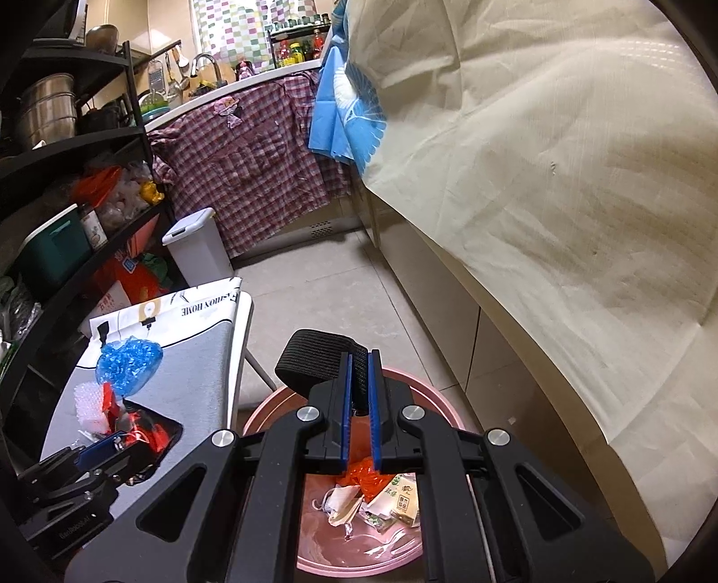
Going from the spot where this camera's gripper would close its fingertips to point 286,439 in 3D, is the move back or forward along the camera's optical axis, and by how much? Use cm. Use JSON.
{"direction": "back", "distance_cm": 6.5}

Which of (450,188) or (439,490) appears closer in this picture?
(439,490)

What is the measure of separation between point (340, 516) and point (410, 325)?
0.535 meters

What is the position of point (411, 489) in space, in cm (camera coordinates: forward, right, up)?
(32.5, 7.7, -28.6)

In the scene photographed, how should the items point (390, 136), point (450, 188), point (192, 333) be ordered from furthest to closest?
1. point (192, 333)
2. point (390, 136)
3. point (450, 188)

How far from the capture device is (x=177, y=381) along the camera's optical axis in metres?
0.299

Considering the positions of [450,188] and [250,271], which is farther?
[250,271]

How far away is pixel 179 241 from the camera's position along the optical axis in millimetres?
867

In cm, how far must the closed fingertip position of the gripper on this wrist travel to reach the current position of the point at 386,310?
70.2

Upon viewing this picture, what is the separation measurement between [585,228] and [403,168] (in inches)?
8.95

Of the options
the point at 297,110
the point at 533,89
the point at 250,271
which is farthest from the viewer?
the point at 250,271

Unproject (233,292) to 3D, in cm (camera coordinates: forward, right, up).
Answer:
(43.7, -21.4, 0.4)

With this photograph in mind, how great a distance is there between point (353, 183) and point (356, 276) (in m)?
0.376

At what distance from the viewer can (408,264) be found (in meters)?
0.604

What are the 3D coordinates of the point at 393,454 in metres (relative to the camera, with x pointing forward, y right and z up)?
(0.064, 0.009, -0.043)

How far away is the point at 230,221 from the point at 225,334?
0.906 meters

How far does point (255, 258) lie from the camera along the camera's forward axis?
125.9 centimetres

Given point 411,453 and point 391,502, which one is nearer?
point 411,453

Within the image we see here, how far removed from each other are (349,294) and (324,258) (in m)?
0.294

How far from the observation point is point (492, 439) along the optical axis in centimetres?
6.2

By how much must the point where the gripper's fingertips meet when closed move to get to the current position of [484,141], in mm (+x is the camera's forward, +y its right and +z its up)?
(9, 76, 131)

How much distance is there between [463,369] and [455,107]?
0.392m

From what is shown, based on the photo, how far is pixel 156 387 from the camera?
0.974ft

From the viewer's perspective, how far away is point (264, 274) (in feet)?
3.721

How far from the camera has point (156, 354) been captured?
0.338 meters

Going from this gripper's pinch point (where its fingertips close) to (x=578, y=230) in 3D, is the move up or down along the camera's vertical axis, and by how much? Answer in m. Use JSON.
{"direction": "up", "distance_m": 0.064}

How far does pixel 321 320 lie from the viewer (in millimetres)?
845
